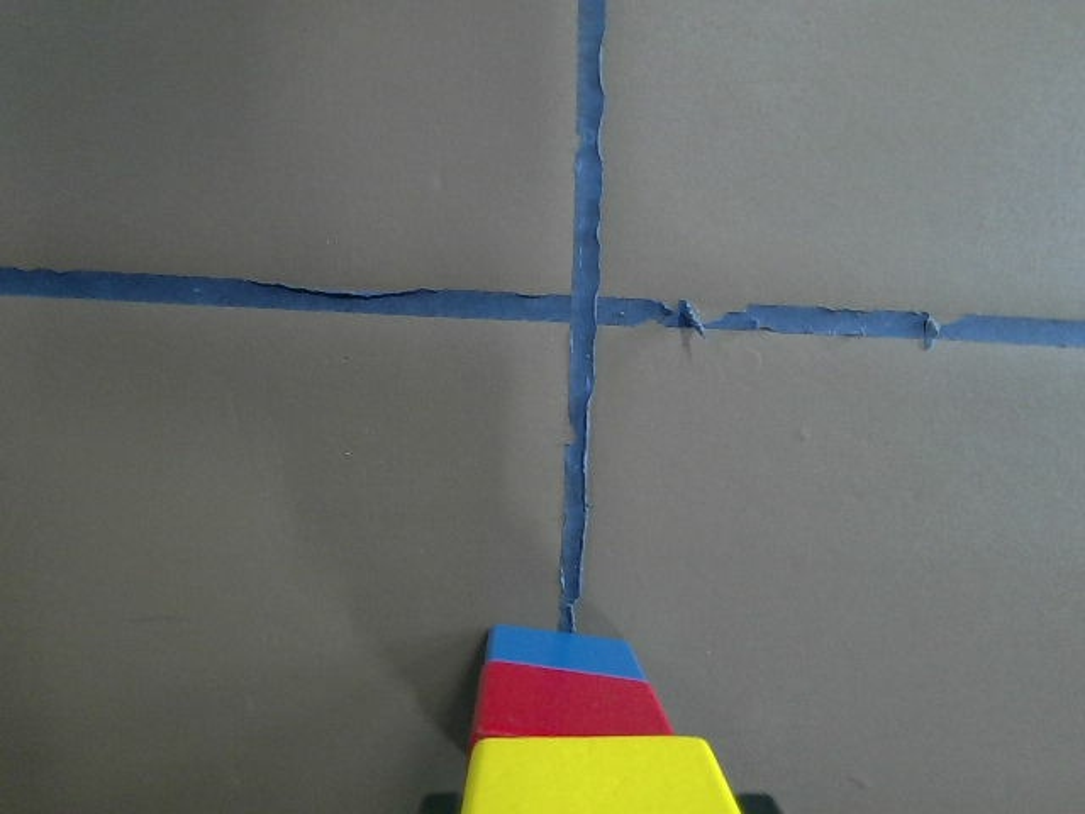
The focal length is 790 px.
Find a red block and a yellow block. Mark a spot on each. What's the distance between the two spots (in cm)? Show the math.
Red block: pixel (526, 699), depth ~ 22.1 cm
Yellow block: pixel (662, 772), depth ~ 15.7 cm
Gap across the image ~ 3.0 cm
Depth gap = 22.1 - 15.7 = 6.4 cm
Straight-line distance = sqrt(gap across the image**2 + depth gap**2) = sqrt(3.0**2 + 6.4**2) = 7.1 cm
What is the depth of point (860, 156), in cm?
28.5
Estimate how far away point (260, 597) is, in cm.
27.3
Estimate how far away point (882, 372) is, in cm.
28.5
